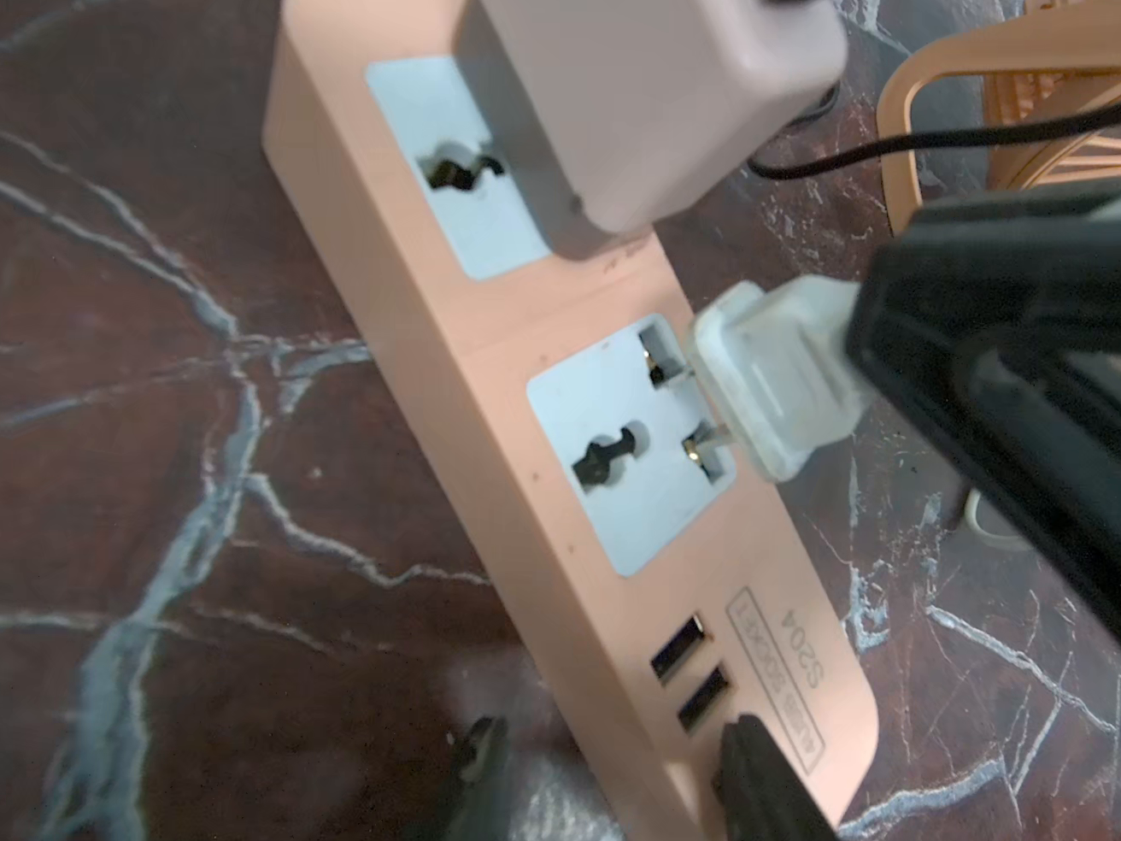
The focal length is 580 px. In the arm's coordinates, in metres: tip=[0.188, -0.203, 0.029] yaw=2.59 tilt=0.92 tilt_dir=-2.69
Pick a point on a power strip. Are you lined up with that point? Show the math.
Power strip: pixel (640, 549)
Where the gripper would land if lowered straight down: (612, 738)
Error right in the image ≈ -0.001 m
Error up in the image ≈ 0.028 m
Image right, in the arm's axes = (cos(yaw), sin(yaw)) = (cos(2.59), sin(2.59)) = (-0.852, 0.524)
Image up, in the arm's axes = (-sin(yaw), cos(yaw)) = (-0.524, -0.852)
Move = error right × image right + error up × image up = -0.001 × (-0.852, 0.524) + 0.028 × (-0.524, -0.852) = (-0.014, -0.024) m
Goal = tip + move = (0.188, -0.203) + (-0.014, -0.024) = (0.174, -0.227) m
Length of the move = √((-0.014)² + (-0.024)²) = 0.028 m
Lined up (within 0.02 m)? 0.028 ≥ 0.02, so no
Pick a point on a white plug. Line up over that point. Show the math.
White plug: pixel (788, 391)
Where the gripper would land if lowered straight down: (612, 738)
Error right in the image ≈ 0.007 m
Error up in the image ≈ 0.048 m
Image right, in the arm's axes = (cos(yaw), sin(yaw)) = (cos(2.59), sin(2.59)) = (-0.852, 0.524)
Image up, in the arm's axes = (-sin(yaw), cos(yaw)) = (-0.524, -0.852)
Move = error right × image right + error up × image up = 0.007 × (-0.852, 0.524) + 0.048 × (-0.524, -0.852) = (-0.031, -0.037) m
Goal = tip + move = (0.188, -0.203) + (-0.031, -0.037) = (0.157, -0.240) m
Length of the move = √((-0.031)² + (-0.037)²) = 0.048 m
Lined up to begin with (within 0.02 m)? 0.048 ≥ 0.02, so no
